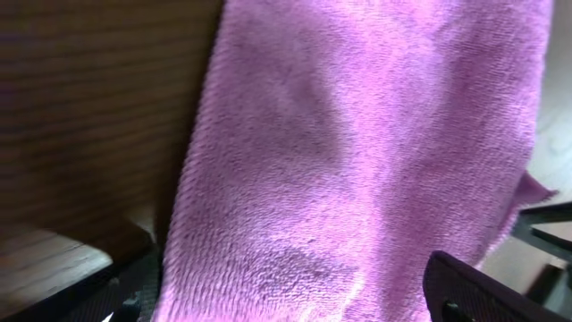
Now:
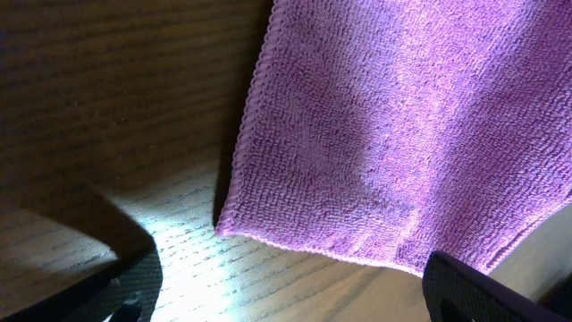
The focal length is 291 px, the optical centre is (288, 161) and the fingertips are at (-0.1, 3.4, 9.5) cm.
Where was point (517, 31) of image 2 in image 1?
[433, 107]
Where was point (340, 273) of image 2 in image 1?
out of view
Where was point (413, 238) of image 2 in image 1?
[359, 297]
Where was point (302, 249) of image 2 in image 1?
out of view
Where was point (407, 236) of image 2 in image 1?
[353, 296]
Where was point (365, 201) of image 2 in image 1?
[305, 275]
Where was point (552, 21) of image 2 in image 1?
[458, 101]
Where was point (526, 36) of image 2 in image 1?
[440, 112]
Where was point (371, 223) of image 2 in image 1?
[313, 296]
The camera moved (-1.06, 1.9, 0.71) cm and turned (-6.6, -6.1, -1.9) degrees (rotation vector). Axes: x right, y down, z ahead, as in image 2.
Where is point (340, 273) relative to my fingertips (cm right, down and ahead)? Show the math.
In image 1: out of view, so can't triangulate
Estimated depth: about 14.3 cm
Right of the camera = (x - centre x) * depth / focal length = (340 - 288) * 14.3 / 291 = 2.6 cm
Down from the camera = (y - centre y) * depth / focal length = (273 - 161) * 14.3 / 291 = 5.5 cm
Offset = (right, down, depth) - fingertips = (2.6, 5.5, 14.3) - (-0.1, 3.4, 9.5) = (2.7, 2.1, 4.8) cm
If I closed now, would that point be between the fingertips? no
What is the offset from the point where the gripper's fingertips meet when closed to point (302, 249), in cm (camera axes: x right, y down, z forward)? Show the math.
In image 1: out of view, so can't triangulate
Estimated depth: about 11.7 cm
Right of the camera = (x - centre x) * depth / focal length = (302 - 288) * 11.7 / 291 = 0.6 cm
Down from the camera = (y - centre y) * depth / focal length = (249 - 161) * 11.7 / 291 = 3.5 cm
Offset = (right, down, depth) - fingertips = (0.6, 3.5, 11.7) - (-0.1, 3.4, 9.5) = (0.7, 0.1, 2.2) cm
If I closed now, would that point be between the fingertips? no
